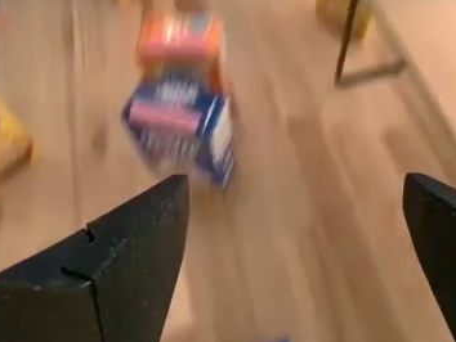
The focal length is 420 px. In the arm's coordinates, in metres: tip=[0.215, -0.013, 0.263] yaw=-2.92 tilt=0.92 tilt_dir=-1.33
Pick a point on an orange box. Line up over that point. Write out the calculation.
Orange box: at (180, 46)
Where the gripper would land: (287, 321)
Gap right in the picture: about -0.085 m
Gap up in the picture: about 0.197 m
Picture right, in the arm's axes = (cos(yaw), sin(yaw)) = (cos(-2.92), sin(-2.92)) = (-0.976, -0.220)
Picture up, in the arm's axes = (-sin(yaw), cos(yaw)) = (0.220, -0.976)
Move = gap right * picture right + gap up * picture up = -0.085 * (-0.976, -0.220) + 0.197 * (0.220, -0.976) = (0.126, -0.174) m
Target = tip + move = (0.215, -0.013) + (0.126, -0.174) = (0.341, -0.187) m
Length of the move = sqrt(0.126^2 + (-0.174)^2) = 0.215 m
Lined up already (within 0.02 m)? 0.215 >= 0.02, so no
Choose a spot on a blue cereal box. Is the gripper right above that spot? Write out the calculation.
Blue cereal box: at (174, 113)
Where the gripper would land: (287, 321)
Gap right in the picture: about -0.081 m
Gap up in the picture: about 0.127 m
Picture right, in the arm's axes = (cos(yaw), sin(yaw)) = (cos(-2.92), sin(-2.92)) = (-0.976, -0.220)
Picture up, in the arm's axes = (-sin(yaw), cos(yaw)) = (0.220, -0.976)
Move = gap right * picture right + gap up * picture up = -0.081 * (-0.976, -0.220) + 0.127 * (0.220, -0.976) = (0.107, -0.106) m
Target = tip + move = (0.215, -0.013) + (0.107, -0.106) = (0.322, -0.119) m
Length of the move = sqrt(0.107^2 + (-0.106)^2) = 0.151 m
Lined up (within 0.02 m)? 0.151 >= 0.02, so no
